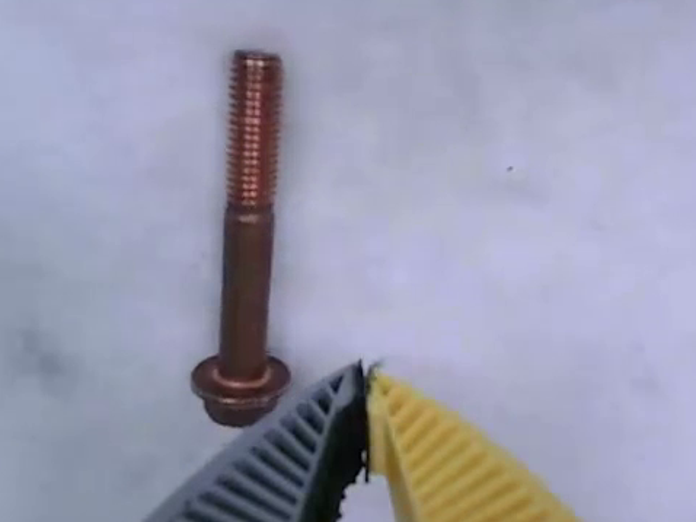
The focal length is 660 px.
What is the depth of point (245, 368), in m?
0.139
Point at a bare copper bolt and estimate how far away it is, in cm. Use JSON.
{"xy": [242, 381], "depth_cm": 14.0}
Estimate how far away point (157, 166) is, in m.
0.129
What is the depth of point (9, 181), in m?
0.128
